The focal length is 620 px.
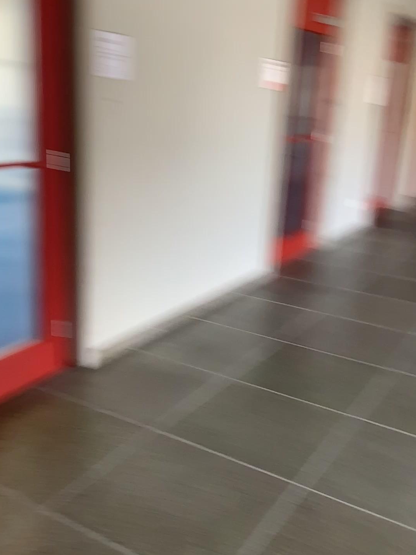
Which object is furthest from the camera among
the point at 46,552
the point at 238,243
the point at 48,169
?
the point at 238,243

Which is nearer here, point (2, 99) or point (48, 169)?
point (2, 99)

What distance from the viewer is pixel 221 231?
4.63 meters

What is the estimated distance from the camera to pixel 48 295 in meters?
3.13

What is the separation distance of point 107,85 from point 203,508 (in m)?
2.09

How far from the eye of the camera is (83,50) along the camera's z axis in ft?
9.71

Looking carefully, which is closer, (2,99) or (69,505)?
(69,505)

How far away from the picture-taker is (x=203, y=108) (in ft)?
13.4

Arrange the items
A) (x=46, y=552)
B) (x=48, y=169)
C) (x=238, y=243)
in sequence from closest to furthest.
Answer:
1. (x=46, y=552)
2. (x=48, y=169)
3. (x=238, y=243)

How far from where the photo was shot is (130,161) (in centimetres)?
347

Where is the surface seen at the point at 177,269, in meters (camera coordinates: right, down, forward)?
(-0.21, -0.05, 4.12)

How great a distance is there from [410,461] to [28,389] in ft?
5.85

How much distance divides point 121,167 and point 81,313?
83 centimetres

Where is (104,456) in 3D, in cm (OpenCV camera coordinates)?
(-42, 73, 253)

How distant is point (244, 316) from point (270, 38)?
220cm

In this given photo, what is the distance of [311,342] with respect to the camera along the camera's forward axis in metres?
3.91

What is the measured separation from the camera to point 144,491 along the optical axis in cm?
233

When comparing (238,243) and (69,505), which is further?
(238,243)

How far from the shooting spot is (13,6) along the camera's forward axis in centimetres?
262

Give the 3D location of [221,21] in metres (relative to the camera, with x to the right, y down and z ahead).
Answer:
(0.08, -1.67, 4.06)

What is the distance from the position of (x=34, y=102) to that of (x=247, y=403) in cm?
174

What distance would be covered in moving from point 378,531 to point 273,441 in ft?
2.09

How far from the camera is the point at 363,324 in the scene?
4.26 metres
